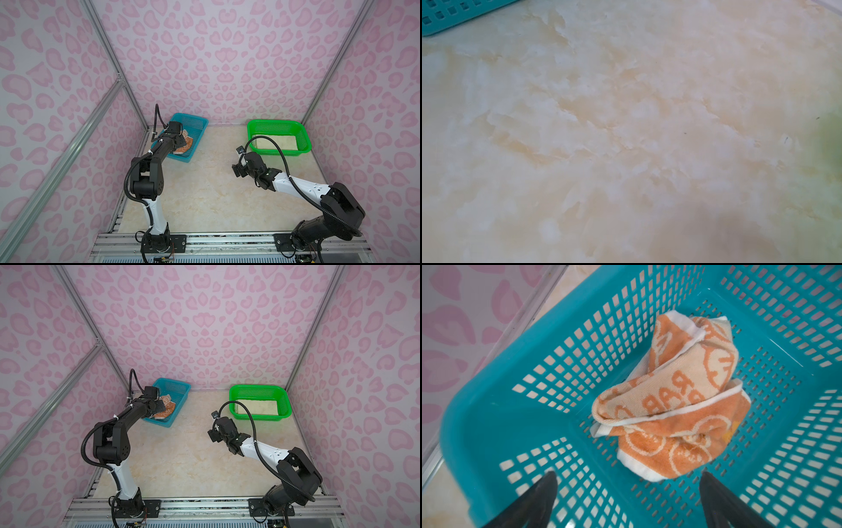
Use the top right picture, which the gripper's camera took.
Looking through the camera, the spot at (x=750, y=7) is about 34.1 centimetres away.
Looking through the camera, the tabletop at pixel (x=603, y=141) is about 26.2 centimetres away.
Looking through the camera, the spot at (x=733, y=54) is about 30.6 centimetres away.
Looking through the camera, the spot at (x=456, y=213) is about 24.0 centimetres away.
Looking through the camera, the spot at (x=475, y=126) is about 27.4 centimetres away.
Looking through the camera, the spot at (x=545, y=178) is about 24.9 centimetres away.
